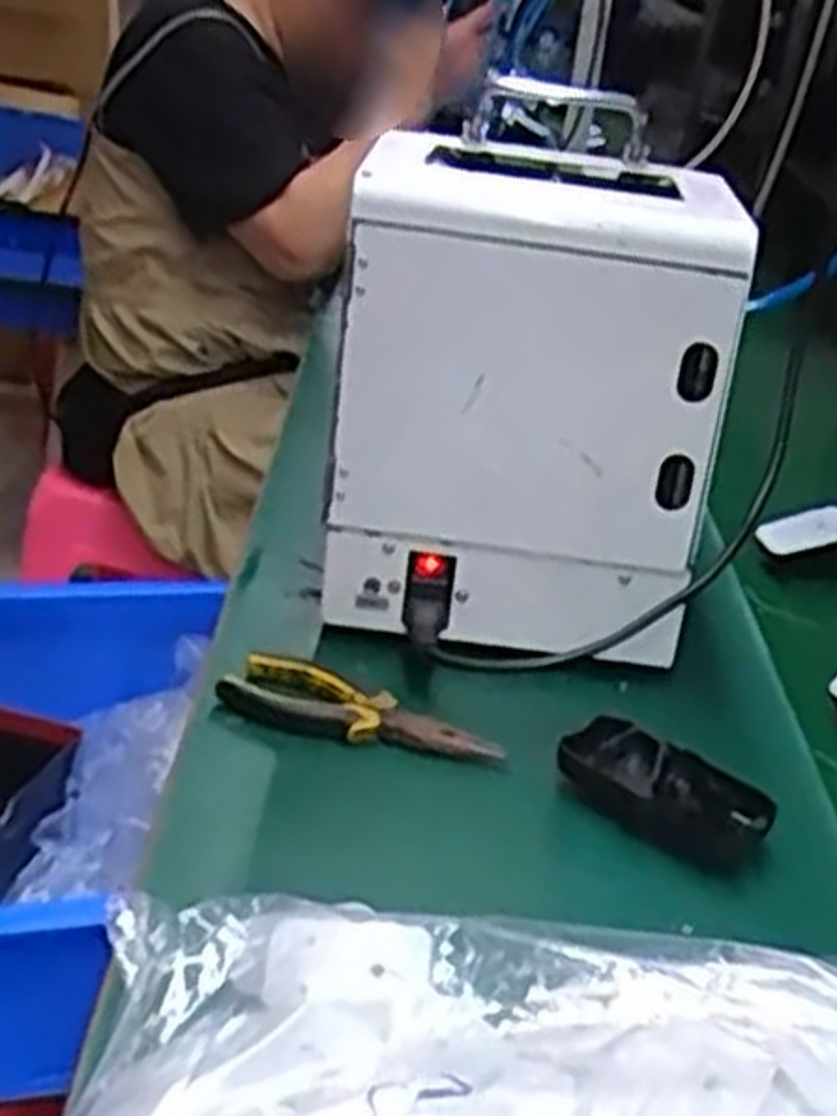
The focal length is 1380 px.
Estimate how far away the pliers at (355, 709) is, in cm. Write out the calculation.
Edge pixels: (217, 682), (505, 753)
True size parallel to the image plane ≈ 16.0 cm
Apparent size = √((505 - 217)² + (753 - 682)²) = 297 px
Distance = focal length × true size / apparent size = 1380 × 16.0 / 297 = 74.3 cm
